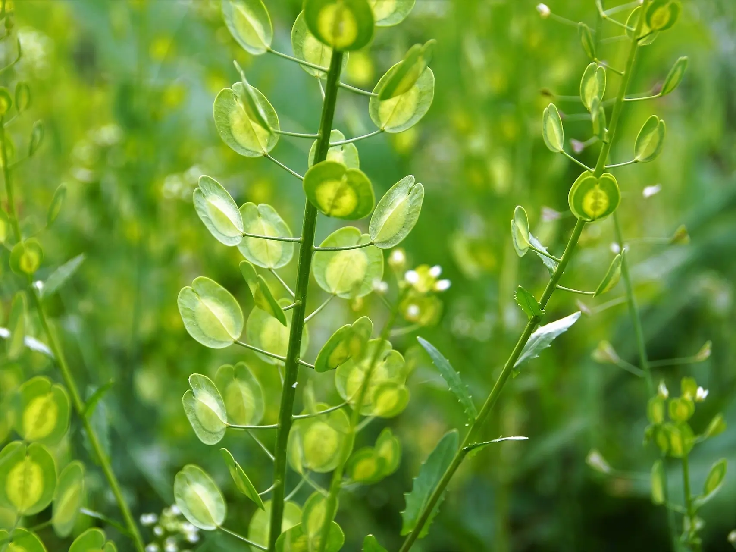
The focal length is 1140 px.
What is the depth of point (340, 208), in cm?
17.7
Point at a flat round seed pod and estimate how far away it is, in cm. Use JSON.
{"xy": [68, 498], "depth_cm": 21.0}
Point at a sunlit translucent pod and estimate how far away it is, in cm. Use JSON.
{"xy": [243, 123], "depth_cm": 18.6}
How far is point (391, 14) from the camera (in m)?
0.178
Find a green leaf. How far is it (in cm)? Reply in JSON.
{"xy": [428, 483], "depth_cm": 20.7}
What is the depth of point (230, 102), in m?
0.184
